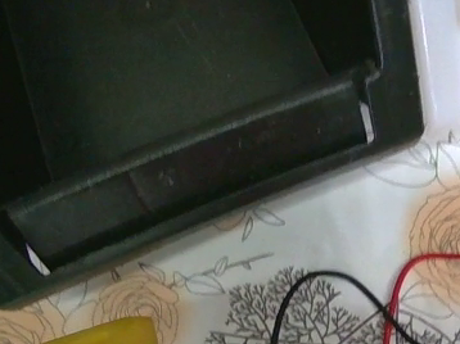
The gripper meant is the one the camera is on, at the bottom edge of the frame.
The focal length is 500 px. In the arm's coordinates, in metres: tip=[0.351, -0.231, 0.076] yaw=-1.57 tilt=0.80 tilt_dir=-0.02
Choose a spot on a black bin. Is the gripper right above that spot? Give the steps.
Black bin: at (144, 37)
Where the gripper would land: (309, 337)
Offset right in the picture ≈ -0.058 m
Offset up in the picture ≈ 0.101 m
Picture right, in the arm's axes = (cos(yaw), sin(yaw)) = (cos(-1.57), sin(-1.57)) = (0.001, -1.000)
Picture up, in the arm's axes = (-sin(yaw), cos(yaw)) = (1.000, 0.001)
Move = offset right × picture right + offset up × picture up = -0.058 × (0.001, -1.000) + 0.101 × (1.000, 0.001) = (0.101, 0.058) m
New position = tip + move = (0.351, -0.231) + (0.101, 0.058) = (0.452, -0.173) m
Distance to move = √(0.101² + 0.058²) = 0.116 m
Lined up (within 0.02 m)? 0.116 ≥ 0.02, so no
